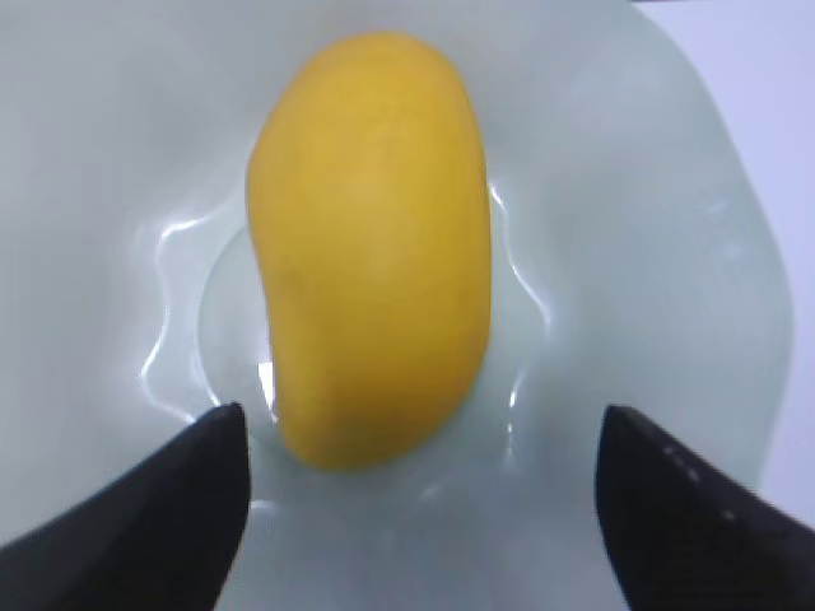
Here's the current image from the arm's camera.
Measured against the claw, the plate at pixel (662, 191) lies right.
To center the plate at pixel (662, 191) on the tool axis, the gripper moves 6.2 cm to the right and 3.7 cm up.
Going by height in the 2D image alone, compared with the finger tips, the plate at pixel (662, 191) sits higher.
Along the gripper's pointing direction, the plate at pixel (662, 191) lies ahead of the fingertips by 5.7 cm.
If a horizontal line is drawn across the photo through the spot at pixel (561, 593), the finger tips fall above it.
